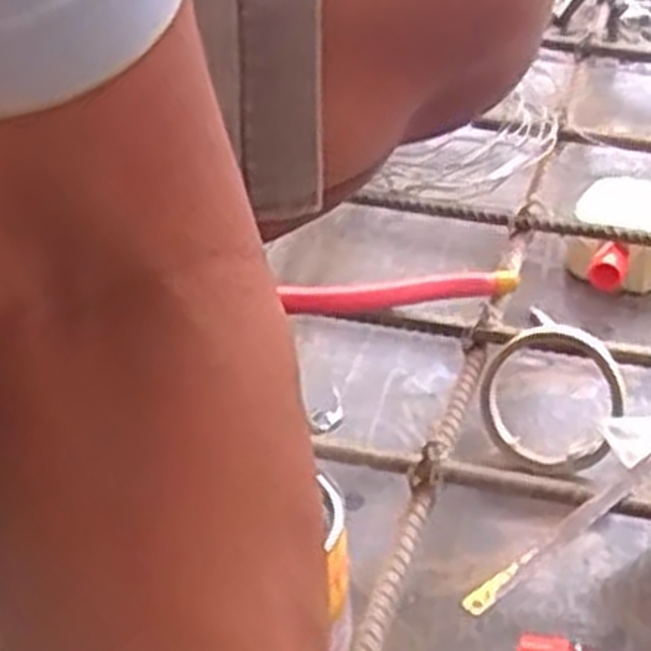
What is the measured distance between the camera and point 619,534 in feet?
2.162

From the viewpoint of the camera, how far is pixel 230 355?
10.77 inches

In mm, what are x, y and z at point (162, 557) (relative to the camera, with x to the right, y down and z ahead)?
(-38, 55, 280)

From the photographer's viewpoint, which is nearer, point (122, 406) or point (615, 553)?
point (122, 406)

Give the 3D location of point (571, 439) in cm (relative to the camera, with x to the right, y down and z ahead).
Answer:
(15.8, 7.3, 72.3)

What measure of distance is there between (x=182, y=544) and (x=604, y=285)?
617mm

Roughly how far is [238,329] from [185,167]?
1.55 inches

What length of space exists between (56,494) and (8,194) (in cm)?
7.3

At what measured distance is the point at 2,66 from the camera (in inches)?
8.94

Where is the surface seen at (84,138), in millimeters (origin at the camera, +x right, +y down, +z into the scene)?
(-51, -40, 252)

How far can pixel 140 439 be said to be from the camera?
0.901 ft

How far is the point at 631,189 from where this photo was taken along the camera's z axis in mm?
874

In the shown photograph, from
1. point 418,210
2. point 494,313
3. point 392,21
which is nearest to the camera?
point 392,21

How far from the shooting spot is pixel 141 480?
276mm

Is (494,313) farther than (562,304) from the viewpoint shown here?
No

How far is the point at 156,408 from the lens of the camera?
27.3 cm

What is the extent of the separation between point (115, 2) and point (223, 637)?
149mm

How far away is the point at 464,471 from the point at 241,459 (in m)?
0.354

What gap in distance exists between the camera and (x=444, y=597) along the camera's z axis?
2.113 ft

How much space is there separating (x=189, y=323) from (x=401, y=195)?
583 millimetres

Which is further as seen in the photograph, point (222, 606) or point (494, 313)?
point (494, 313)

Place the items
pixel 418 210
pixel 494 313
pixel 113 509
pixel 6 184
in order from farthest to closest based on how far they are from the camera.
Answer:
pixel 418 210
pixel 494 313
pixel 113 509
pixel 6 184

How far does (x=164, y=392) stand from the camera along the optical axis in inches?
10.71
